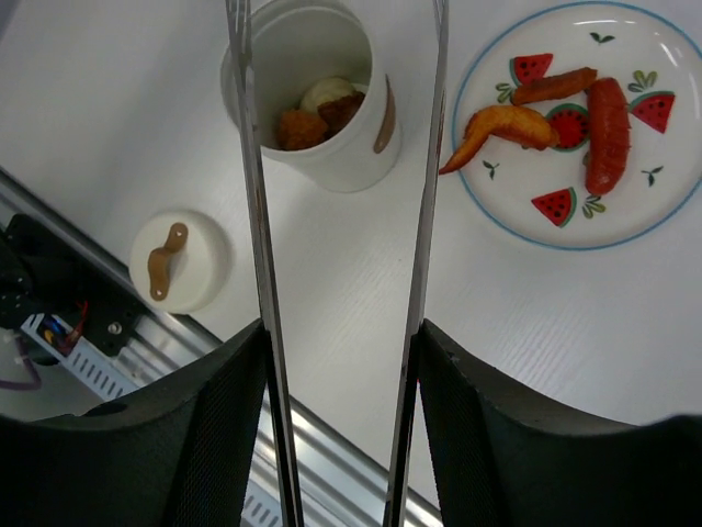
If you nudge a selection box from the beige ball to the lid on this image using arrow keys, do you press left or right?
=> left
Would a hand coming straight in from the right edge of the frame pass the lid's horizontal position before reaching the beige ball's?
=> no
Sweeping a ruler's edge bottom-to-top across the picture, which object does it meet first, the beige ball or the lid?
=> the lid
